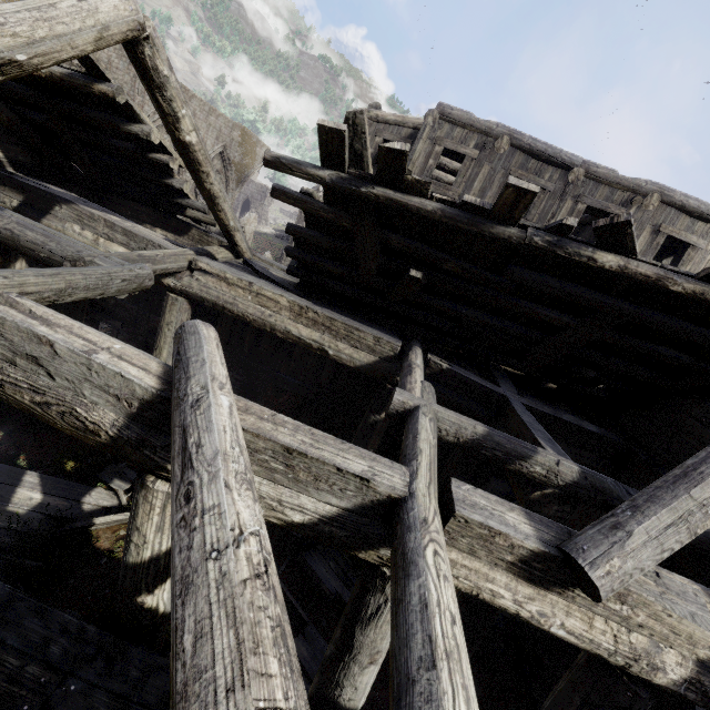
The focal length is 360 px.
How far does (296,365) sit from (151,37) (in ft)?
23.8

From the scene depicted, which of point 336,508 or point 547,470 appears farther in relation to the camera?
point 547,470

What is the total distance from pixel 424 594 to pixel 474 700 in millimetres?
493

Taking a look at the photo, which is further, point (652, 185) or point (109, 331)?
point (109, 331)

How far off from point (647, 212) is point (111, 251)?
13.6 metres

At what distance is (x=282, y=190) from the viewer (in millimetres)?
5535

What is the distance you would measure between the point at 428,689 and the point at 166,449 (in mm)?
2550

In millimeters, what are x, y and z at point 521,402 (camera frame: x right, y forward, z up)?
(3119, 6633, -881)

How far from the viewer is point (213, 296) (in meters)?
6.92

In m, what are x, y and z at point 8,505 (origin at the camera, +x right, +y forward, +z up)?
(-6.03, 6.18, -2.62)

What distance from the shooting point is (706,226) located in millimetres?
9906

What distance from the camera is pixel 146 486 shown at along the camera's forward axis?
3193 mm

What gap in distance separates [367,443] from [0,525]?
6445mm

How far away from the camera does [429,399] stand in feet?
15.8

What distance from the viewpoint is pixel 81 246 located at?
5164 mm

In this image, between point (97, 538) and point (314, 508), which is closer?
point (314, 508)

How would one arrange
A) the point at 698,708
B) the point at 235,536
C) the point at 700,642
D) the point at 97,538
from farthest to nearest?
the point at 97,538 → the point at 698,708 → the point at 700,642 → the point at 235,536

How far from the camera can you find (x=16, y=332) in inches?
120

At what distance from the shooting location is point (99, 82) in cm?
528

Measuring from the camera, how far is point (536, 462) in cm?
448

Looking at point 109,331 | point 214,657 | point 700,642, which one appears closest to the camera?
point 214,657

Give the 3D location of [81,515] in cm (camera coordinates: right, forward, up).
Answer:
(-532, 691, -312)

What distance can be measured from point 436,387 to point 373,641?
4.29 m
